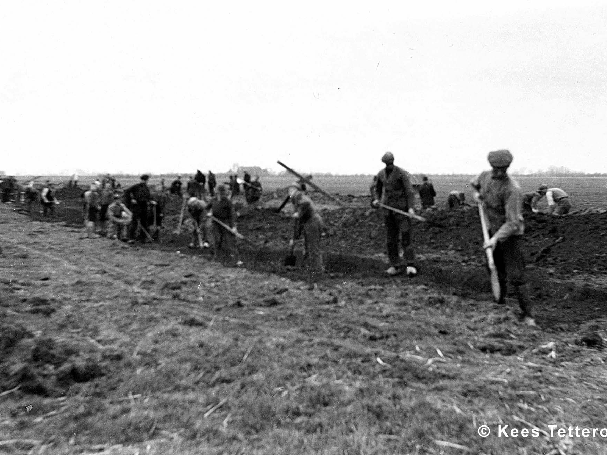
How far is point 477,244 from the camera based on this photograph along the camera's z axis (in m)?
14.7

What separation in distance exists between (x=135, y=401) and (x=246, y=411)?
0.86 m

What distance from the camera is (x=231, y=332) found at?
20.3ft

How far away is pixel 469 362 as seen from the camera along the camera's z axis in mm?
5234

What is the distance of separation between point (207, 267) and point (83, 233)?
26.3 ft

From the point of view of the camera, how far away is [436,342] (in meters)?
5.85

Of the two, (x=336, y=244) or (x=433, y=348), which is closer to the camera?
(x=433, y=348)

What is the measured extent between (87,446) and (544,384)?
11.2 feet

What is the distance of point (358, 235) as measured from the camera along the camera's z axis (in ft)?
59.3

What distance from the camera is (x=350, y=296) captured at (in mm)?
8314

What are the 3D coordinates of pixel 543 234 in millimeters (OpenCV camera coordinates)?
(6142, 174, 15056)

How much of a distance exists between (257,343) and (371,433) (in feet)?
7.34

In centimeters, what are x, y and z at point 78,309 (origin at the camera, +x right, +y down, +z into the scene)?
(-270, 98, 699)

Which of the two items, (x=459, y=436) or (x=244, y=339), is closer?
(x=459, y=436)

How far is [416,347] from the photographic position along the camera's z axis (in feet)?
18.5

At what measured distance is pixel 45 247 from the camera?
1395 cm

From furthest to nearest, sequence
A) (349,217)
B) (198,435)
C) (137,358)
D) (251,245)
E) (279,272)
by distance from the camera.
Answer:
(349,217) > (251,245) > (279,272) > (137,358) > (198,435)

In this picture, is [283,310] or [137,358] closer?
[137,358]

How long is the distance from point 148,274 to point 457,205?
14.5m

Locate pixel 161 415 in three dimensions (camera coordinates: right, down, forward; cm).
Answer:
(-95, 126, 391)

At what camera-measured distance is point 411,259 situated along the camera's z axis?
399 inches

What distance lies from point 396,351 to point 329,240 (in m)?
12.3

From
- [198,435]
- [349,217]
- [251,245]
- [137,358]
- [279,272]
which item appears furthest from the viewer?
[349,217]
